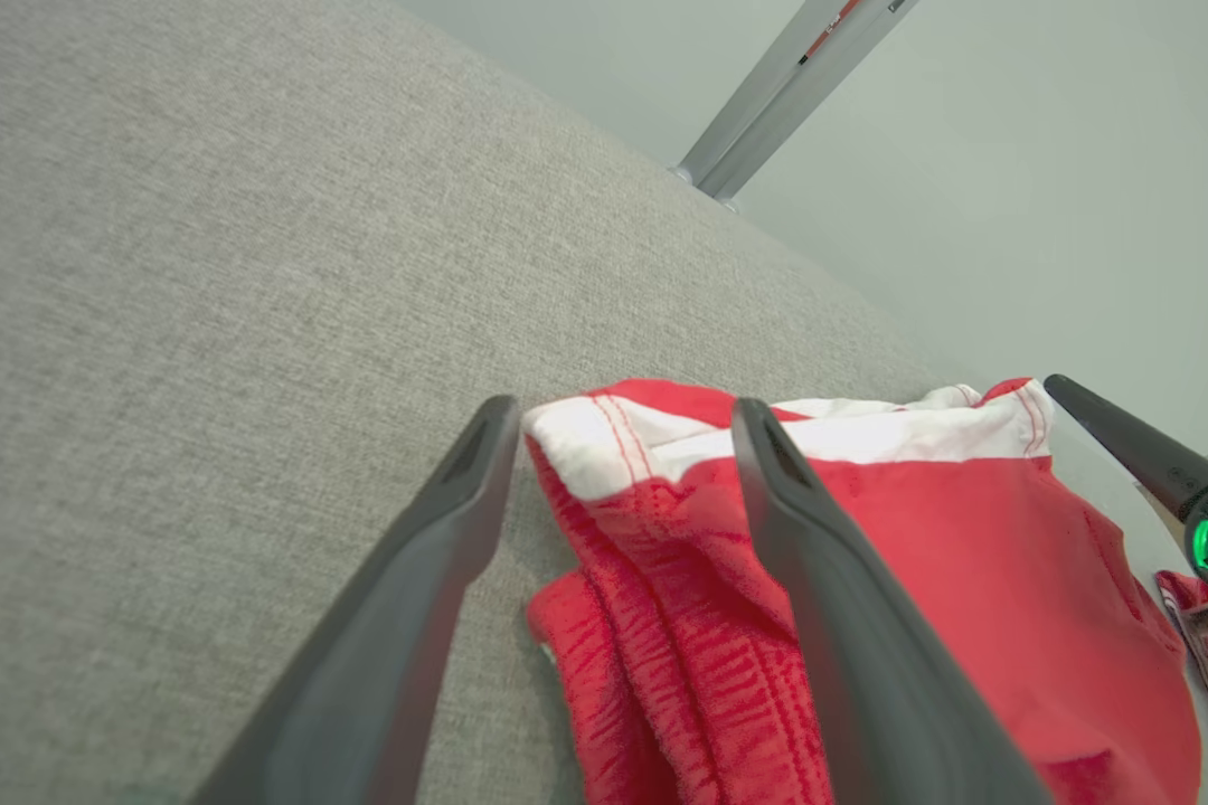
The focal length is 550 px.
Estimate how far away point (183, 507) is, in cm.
10.0
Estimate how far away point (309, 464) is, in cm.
11.5
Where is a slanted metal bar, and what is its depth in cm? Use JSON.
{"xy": [787, 93], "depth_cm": 52.7}
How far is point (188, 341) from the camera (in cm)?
11.5
